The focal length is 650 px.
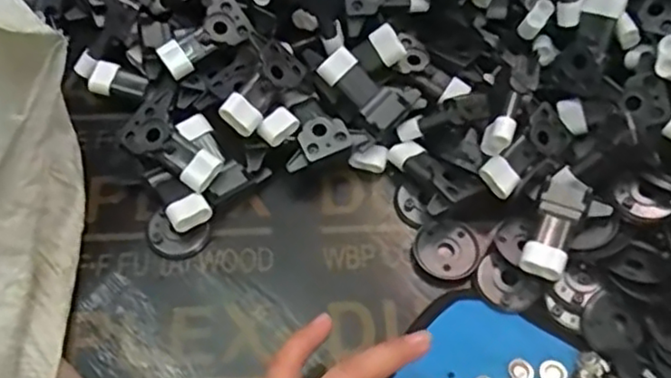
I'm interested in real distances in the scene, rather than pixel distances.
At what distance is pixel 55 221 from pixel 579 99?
35.4 centimetres

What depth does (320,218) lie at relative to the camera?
442 millimetres

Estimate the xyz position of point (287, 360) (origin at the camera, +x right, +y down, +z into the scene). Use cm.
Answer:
(-2.4, 8.7, 32.9)

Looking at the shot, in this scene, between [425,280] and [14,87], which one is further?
[425,280]

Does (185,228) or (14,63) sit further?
(185,228)

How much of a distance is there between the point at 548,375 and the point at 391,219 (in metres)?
0.137

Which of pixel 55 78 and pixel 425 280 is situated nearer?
pixel 55 78

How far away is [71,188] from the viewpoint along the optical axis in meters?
0.435

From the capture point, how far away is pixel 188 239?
428 mm

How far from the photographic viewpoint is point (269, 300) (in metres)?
0.409

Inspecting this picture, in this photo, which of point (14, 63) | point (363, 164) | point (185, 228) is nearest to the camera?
point (14, 63)

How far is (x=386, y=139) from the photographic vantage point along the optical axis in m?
0.450

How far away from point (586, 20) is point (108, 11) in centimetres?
33.1

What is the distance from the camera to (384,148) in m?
0.454

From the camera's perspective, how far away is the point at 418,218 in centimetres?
43.9

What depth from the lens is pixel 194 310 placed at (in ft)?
1.332

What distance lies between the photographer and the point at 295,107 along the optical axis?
0.457 metres

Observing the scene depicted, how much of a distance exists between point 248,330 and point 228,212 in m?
0.083

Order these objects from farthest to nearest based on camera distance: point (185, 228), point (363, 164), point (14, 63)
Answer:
point (363, 164)
point (185, 228)
point (14, 63)

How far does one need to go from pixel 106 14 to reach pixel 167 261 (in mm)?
193

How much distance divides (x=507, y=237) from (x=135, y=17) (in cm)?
30.6

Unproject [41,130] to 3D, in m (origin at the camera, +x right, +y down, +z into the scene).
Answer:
(-0.169, -0.033, 0.375)

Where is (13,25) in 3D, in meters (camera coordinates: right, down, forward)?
(-0.178, -0.090, 0.359)
